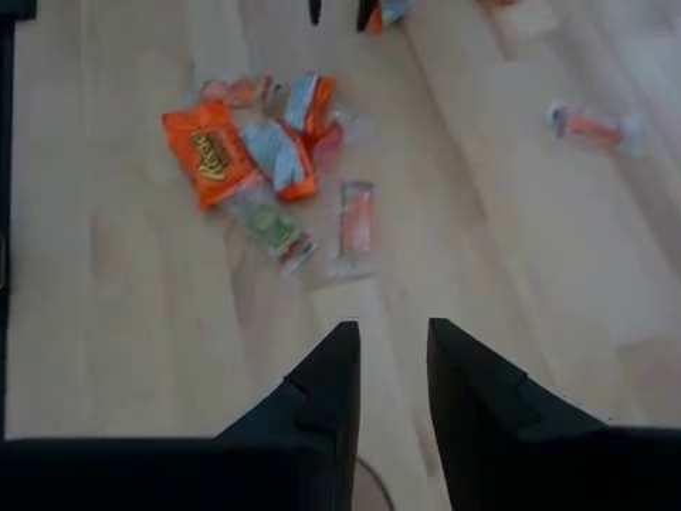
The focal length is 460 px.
What is the Euclidean distance between the spot at (x=580, y=318) and the spot at (x=365, y=196), in centimetres? -> around 16.7 centimetres
Find the depth of the spot at (x=586, y=68). (Unit: centimetres) -> around 38.6 centimetres
What's the camera's distance to the spot at (x=649, y=115), in centimetres? -> around 36.7 centimetres
